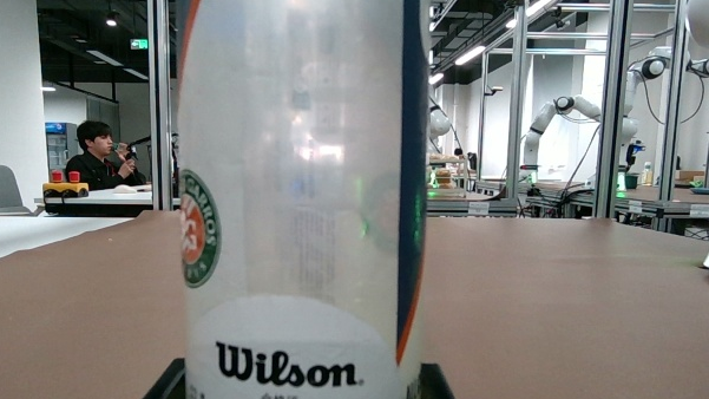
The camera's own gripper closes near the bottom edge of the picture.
Q1. Find how much the can at pixel (303, 37) is above or below the end effector axis, per the wrist camera. (Unit: inches) Digits only. Count down as positive.
A1. -4.3

Q2. Let me know the depth of the can at pixel (303, 37). (Unit: inches) Digits only.
A2. 4.0

